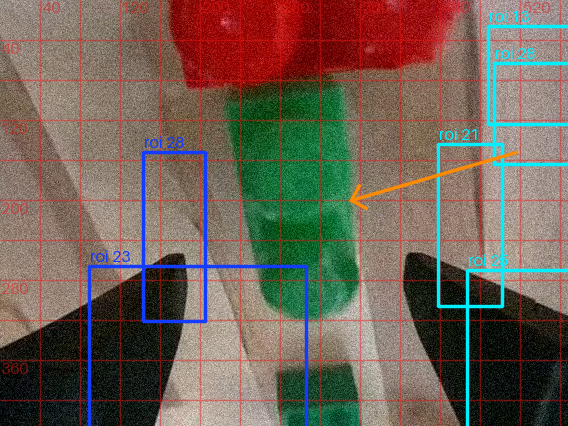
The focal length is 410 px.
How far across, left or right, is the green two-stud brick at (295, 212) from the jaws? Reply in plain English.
Taken left-right from the claw, the green two-stud brick at (295, 212) is located 0.2 cm left.

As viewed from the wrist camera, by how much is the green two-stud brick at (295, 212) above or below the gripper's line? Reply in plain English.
Seen from the wrist camera, the green two-stud brick at (295, 212) sits off the gripper axis vertically, at 1.8 cm up.

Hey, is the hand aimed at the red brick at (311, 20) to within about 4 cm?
No.

